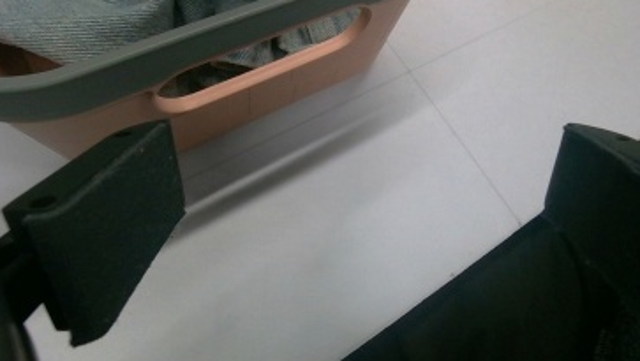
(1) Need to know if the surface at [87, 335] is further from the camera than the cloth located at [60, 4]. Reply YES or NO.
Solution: NO
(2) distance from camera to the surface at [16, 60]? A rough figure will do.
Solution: 17 centimetres
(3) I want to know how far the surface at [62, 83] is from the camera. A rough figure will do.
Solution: 10 centimetres
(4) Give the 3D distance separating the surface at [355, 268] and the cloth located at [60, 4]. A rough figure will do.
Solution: 16 centimetres
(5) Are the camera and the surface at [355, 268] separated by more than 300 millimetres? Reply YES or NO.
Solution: NO
